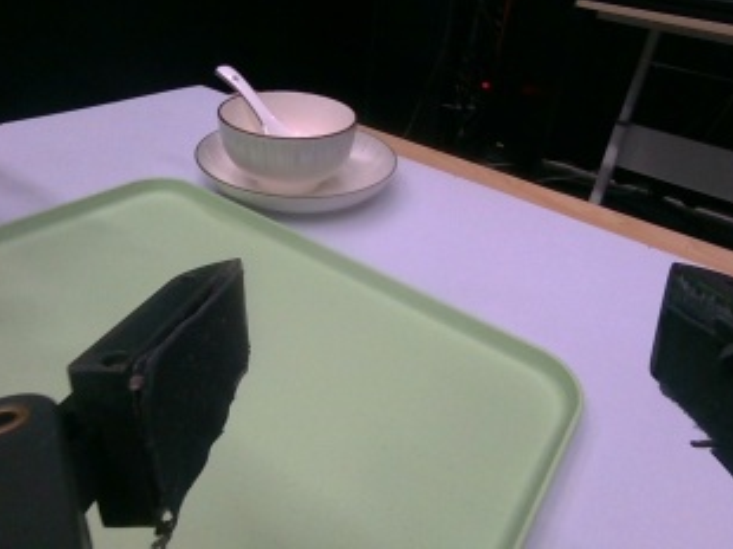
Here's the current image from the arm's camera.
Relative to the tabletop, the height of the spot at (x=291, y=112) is 5.9 cm.
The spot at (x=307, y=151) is 5.9 cm above the tabletop.
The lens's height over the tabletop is 20.8 cm.
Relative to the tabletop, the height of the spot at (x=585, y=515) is 0.0 cm.
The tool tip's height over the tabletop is 14.3 cm.
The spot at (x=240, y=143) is 5.9 cm above the tabletop.
